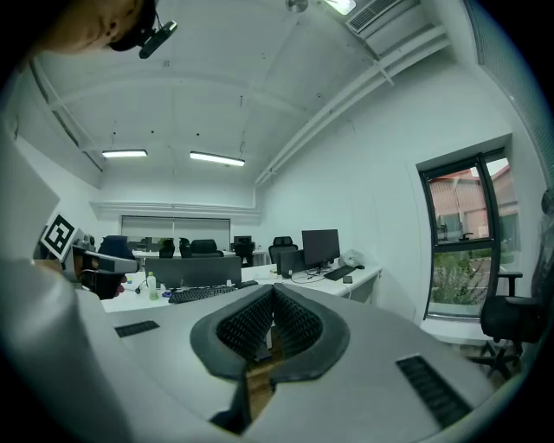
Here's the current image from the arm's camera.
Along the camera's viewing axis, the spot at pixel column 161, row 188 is 10.1 ft out.
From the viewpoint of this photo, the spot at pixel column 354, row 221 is 5.3 ft away.
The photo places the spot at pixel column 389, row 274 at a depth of 3.7 ft.
